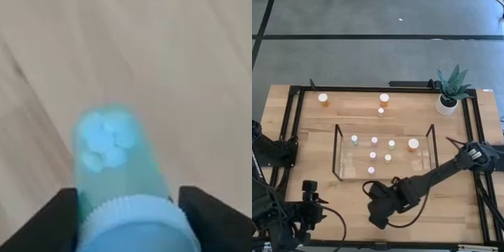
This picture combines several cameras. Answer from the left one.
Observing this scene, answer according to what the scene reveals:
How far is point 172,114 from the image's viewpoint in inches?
8.74

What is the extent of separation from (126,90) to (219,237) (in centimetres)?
14.5

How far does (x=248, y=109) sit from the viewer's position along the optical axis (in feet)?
0.714

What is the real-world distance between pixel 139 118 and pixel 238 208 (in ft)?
0.211

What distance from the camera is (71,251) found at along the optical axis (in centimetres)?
8.2

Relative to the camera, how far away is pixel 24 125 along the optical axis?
0.232 metres

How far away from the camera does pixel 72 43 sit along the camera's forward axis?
225mm

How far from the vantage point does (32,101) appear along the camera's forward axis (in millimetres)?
230

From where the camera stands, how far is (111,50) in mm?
223

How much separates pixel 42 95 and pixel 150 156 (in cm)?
12.0

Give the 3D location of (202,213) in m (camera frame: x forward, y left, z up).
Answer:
(0.093, -0.015, -0.018)

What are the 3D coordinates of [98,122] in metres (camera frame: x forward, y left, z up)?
(0.134, 0.008, 0.001)

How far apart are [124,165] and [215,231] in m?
0.034

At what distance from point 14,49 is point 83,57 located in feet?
0.119

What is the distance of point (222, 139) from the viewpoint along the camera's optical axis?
22.0 cm

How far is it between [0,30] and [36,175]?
3.00 inches

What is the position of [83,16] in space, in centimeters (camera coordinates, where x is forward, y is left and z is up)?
(22.4, 2.1, 5.4)

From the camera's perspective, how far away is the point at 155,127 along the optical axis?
0.223 meters
